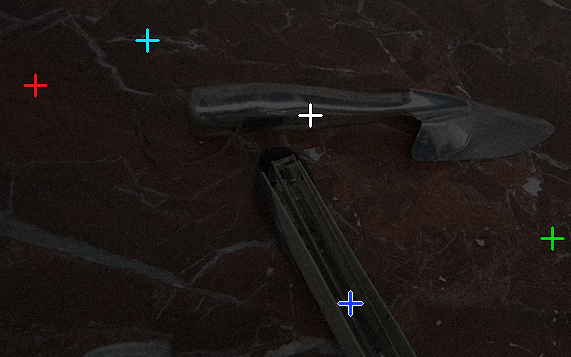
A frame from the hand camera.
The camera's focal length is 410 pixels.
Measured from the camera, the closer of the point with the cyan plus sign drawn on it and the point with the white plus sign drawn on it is the point with the white plus sign drawn on it.
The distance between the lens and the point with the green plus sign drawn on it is 261 mm.
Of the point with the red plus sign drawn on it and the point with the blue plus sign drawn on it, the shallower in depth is the point with the blue plus sign drawn on it.
